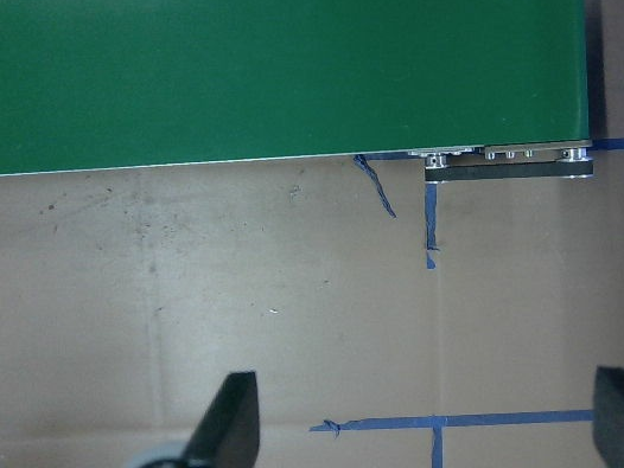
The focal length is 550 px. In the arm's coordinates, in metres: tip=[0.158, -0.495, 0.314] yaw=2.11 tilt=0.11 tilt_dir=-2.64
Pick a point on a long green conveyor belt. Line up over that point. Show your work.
Long green conveyor belt: at (428, 42)
Where the gripper would land: (396, 250)
Gap right in the image ~ 0.025 m
Gap up in the image ~ 0.161 m
Image right, in the arm's axes = (cos(yaw), sin(yaw)) = (cos(2.11), sin(2.11)) = (-0.513, 0.858)
Image up, in the arm's axes = (-sin(yaw), cos(yaw)) = (-0.858, -0.513)
Move = gap right * image right + gap up * image up = 0.025 * (-0.513, 0.858) + 0.161 * (-0.858, -0.513) = (-0.151, -0.061) m
Goal = tip + move = (0.158, -0.495) + (-0.151, -0.061) = (0.007, -0.556) m
Length of the move = sqrt((-0.151)**2 + (-0.061)**2) = 0.163 m
Already lined up (within 0.02 m)? 0.163 >= 0.02, so no
